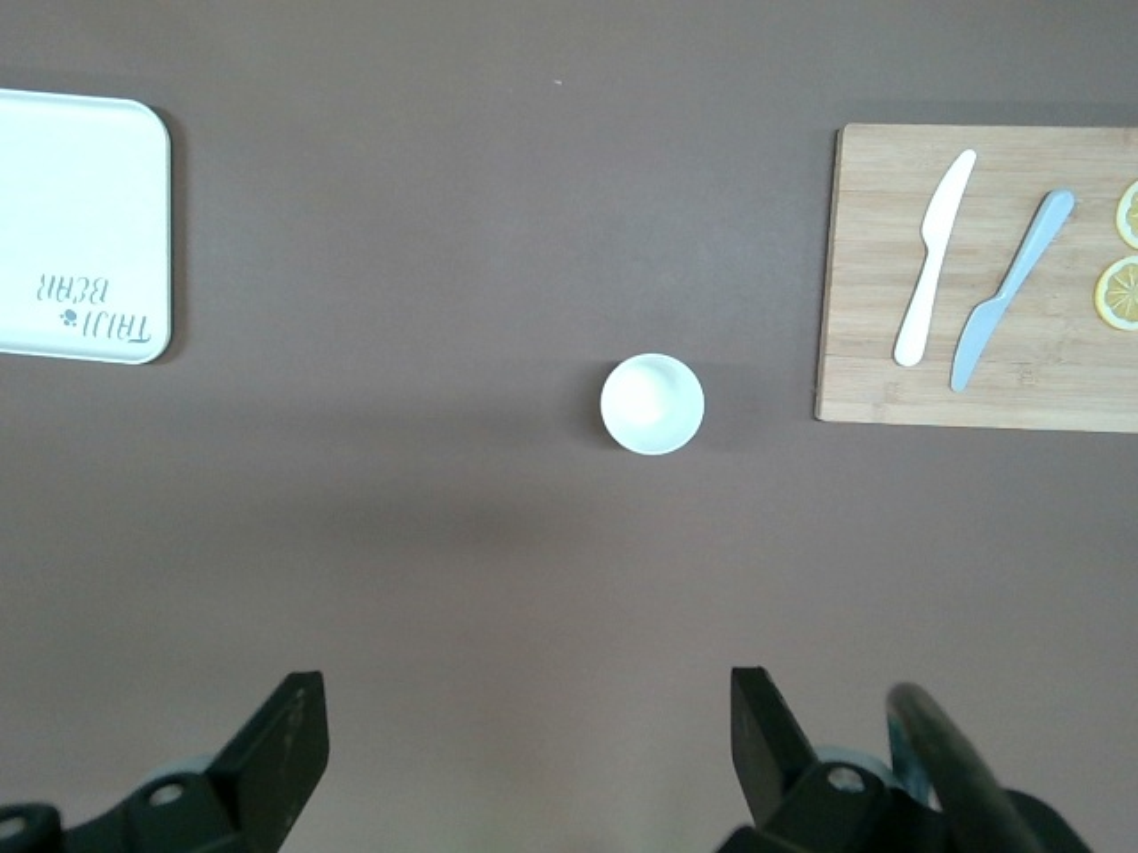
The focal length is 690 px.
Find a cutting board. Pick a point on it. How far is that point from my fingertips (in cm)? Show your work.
Where the fingertips would meet: pixel (527, 679), depth ≈ 16.4 cm
Cutting board: pixel (996, 374), depth ≈ 56.6 cm
Ahead = object depth - fingertip depth = 56.6 - 16.4 = 40.2 cm
Right of the fingertips ≈ 36.2 cm
Down from the fingertips ≈ -10.6 cm
Total distance = sqrt(ahead^2 + right^2 + down^2) = sqrt(40.2^2 + 36.2^2 + (-10.6)^2) = 55.1 cm
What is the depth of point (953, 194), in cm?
54.7
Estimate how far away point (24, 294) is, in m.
0.602
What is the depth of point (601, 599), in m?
0.623
